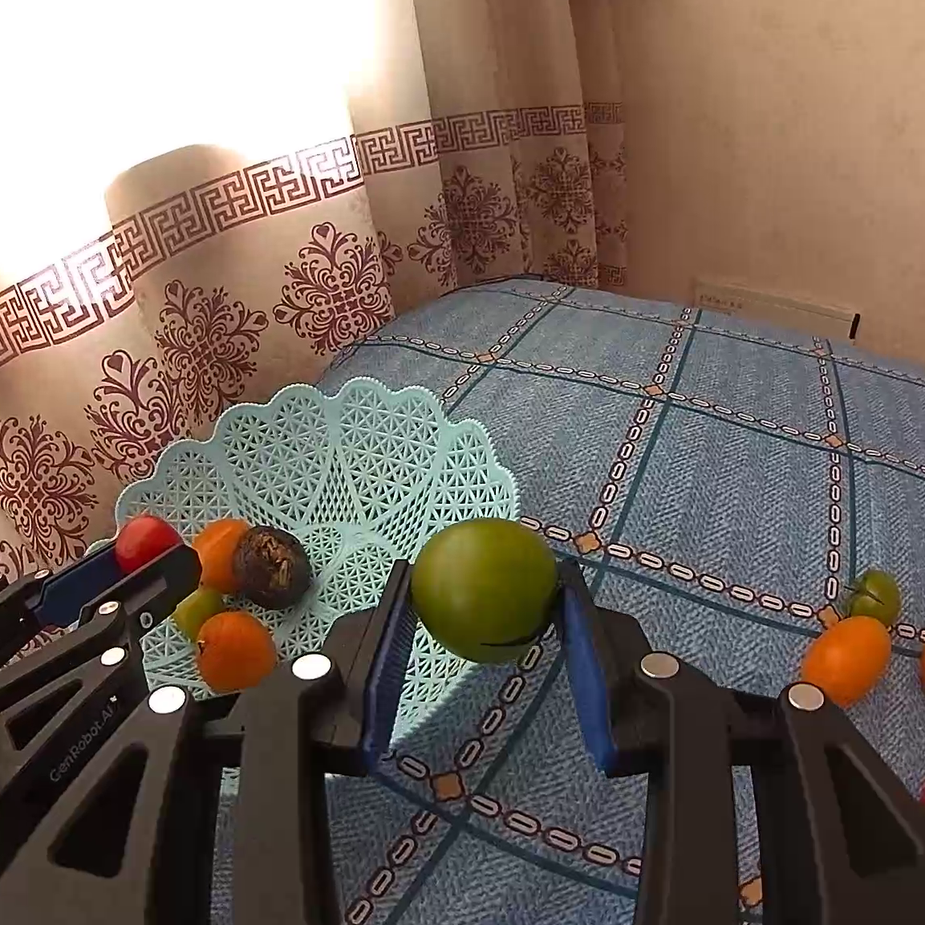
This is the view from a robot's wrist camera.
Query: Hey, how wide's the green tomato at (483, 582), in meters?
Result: about 0.031 m
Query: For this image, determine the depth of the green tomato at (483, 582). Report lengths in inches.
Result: about 4.0 in
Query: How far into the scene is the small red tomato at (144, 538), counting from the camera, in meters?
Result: about 0.146 m
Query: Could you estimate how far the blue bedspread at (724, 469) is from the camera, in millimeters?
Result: about 253 mm
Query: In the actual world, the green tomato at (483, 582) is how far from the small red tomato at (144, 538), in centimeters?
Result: about 13.1 cm
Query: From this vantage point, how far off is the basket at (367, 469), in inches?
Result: about 10.4 in
